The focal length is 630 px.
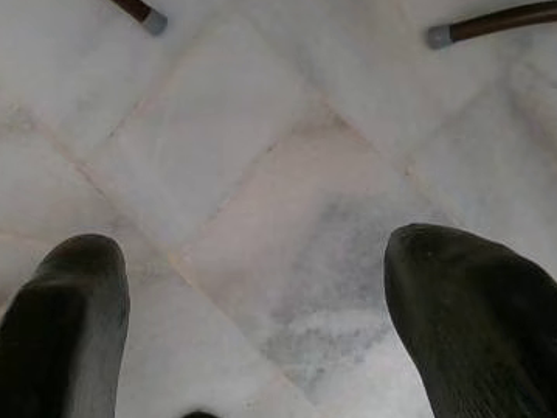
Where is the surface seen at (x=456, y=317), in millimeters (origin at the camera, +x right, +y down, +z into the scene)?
(21, 13, 80)

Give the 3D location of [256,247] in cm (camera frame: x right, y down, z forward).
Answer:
(-2.5, 4.3, 68.7)

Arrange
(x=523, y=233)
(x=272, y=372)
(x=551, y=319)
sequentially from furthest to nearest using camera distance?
(x=523, y=233)
(x=272, y=372)
(x=551, y=319)

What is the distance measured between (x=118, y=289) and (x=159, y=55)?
2.223 feet

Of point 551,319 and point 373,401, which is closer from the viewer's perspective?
point 551,319

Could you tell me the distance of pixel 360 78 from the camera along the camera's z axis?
753 mm

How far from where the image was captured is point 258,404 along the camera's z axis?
2.131 feet

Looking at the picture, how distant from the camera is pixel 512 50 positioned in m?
0.79

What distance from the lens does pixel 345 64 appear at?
75.5cm

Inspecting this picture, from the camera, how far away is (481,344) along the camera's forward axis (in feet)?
0.24

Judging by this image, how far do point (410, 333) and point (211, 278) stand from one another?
0.59 m

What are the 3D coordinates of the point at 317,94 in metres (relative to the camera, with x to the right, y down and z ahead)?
(0.043, -0.132, 0.741)

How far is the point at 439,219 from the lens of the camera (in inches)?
28.31

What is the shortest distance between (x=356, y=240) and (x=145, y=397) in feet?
0.92

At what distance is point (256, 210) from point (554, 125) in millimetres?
358

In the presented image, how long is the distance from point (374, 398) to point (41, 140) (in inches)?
18.04

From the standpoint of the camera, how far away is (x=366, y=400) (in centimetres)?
66.4

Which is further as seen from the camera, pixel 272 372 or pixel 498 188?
pixel 498 188

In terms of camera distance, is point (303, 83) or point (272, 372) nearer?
point (272, 372)

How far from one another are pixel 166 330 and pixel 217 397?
0.284 ft

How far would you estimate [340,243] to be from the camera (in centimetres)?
69.9

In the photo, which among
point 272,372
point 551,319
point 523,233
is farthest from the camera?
point 523,233

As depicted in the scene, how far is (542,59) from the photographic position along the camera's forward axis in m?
0.79
